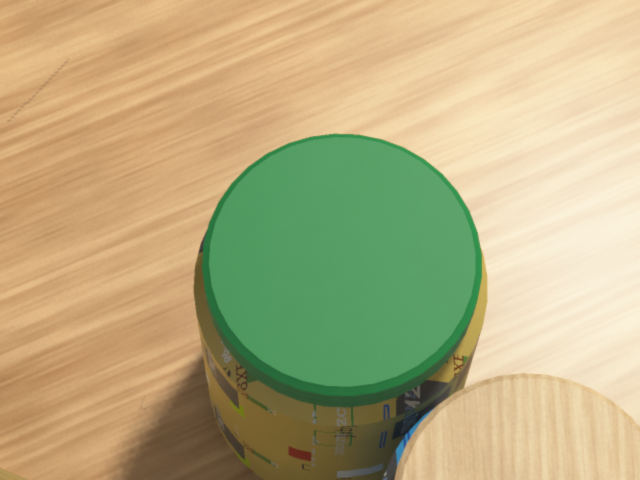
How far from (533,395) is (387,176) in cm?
7.3

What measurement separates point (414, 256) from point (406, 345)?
2.6 cm

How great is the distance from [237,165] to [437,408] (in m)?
0.172

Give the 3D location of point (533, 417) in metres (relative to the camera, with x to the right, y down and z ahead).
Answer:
(0.057, 0.047, 0.477)

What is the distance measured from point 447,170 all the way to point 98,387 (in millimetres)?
142

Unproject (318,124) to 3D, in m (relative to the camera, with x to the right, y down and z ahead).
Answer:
(-0.001, -0.041, 0.629)

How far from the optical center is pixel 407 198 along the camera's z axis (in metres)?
0.493

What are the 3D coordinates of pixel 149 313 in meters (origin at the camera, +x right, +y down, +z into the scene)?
(-0.058, 0.025, 0.603)

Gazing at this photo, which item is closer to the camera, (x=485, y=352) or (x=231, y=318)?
(x=231, y=318)

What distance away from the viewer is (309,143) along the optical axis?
1.635ft

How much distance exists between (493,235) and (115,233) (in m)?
0.130

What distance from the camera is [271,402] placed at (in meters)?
0.490

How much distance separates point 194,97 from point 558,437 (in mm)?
217

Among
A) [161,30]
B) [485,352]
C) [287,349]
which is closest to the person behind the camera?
[287,349]

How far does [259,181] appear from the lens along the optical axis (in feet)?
1.621

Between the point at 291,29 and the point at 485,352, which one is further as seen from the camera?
the point at 291,29

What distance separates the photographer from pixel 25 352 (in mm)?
597

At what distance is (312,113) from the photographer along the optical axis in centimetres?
63.0

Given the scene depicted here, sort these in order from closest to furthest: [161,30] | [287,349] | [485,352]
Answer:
[287,349]
[485,352]
[161,30]

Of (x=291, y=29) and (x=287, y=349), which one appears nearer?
(x=287, y=349)

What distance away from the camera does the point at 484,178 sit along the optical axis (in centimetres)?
62.2

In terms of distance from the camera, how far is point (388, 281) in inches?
19.05

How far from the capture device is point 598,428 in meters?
0.476
